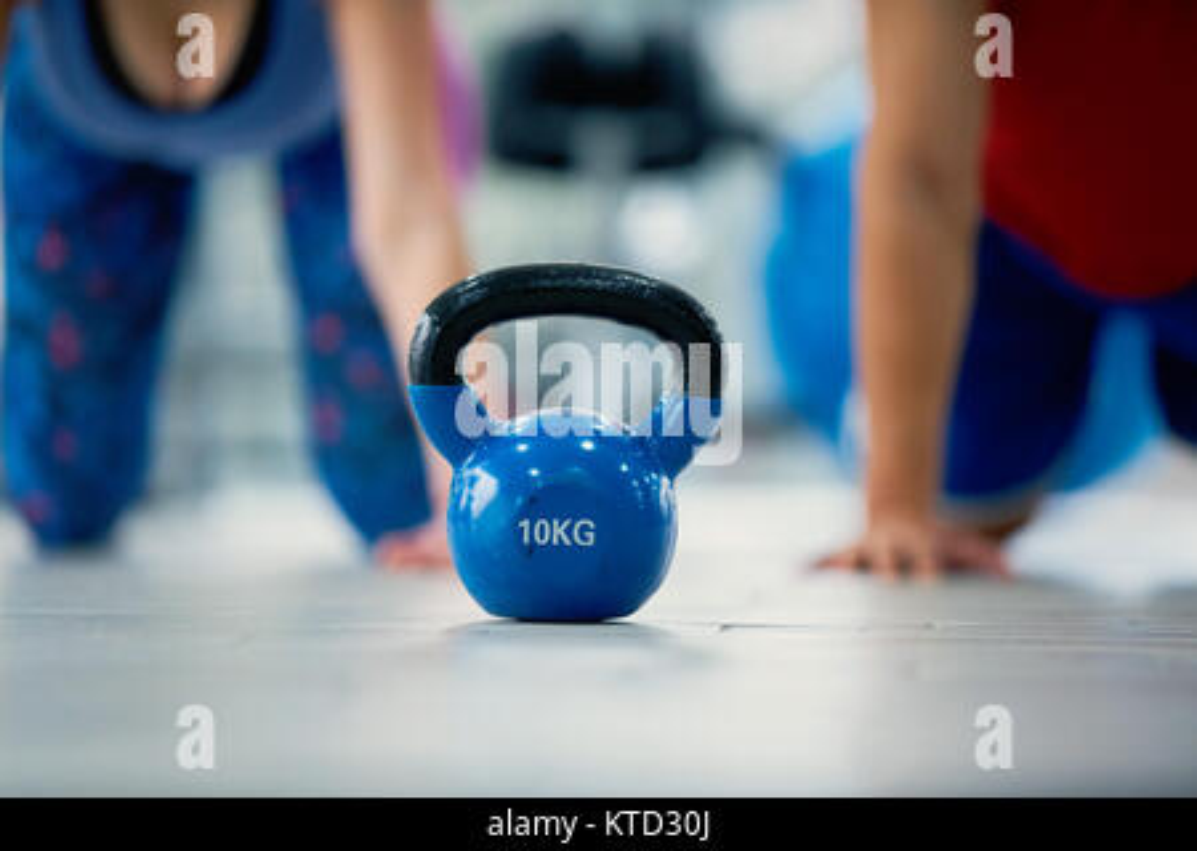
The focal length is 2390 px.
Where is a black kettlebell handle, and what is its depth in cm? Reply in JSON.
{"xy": [562, 301], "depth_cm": 166.3}
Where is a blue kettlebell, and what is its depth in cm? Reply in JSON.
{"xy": [562, 464], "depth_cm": 163.5}
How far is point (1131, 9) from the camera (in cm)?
222.6
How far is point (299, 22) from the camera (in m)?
2.488
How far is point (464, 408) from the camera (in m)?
1.684
